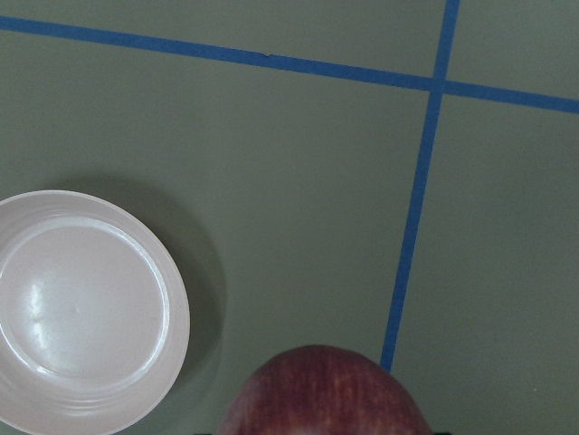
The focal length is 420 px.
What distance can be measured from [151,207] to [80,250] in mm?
67

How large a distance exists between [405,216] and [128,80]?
0.247 metres

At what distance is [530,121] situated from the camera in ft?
1.085

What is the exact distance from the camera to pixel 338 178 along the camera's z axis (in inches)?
13.36

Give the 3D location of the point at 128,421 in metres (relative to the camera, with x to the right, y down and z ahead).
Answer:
(-0.131, 0.166, 0.343)

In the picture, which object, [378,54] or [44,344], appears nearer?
[378,54]

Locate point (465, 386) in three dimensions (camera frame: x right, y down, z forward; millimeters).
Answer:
(151, 144, 361)

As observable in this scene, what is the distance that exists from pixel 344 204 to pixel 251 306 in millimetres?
116

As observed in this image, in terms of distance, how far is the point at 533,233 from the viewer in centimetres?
34.3

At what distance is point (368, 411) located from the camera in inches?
5.64

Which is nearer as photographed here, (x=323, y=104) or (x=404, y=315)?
(x=323, y=104)

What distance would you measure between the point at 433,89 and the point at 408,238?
0.393 ft

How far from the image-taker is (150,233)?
0.319 metres

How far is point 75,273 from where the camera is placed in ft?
1.137

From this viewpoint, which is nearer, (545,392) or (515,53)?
(515,53)

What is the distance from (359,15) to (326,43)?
3.3 cm

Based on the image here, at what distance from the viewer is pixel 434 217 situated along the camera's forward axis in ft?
1.122

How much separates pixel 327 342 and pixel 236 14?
27.4 centimetres

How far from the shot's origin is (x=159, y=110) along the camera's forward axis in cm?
33.5

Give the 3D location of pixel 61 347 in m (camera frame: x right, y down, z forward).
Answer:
(-0.192, 0.108, 0.353)

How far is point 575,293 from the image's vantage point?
34.9 cm
